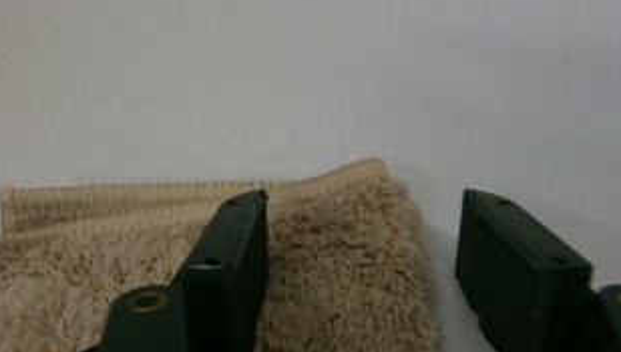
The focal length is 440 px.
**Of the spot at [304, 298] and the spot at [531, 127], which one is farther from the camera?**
spot at [531, 127]

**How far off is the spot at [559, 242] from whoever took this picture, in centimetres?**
7.0

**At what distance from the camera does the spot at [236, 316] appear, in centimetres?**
7.0

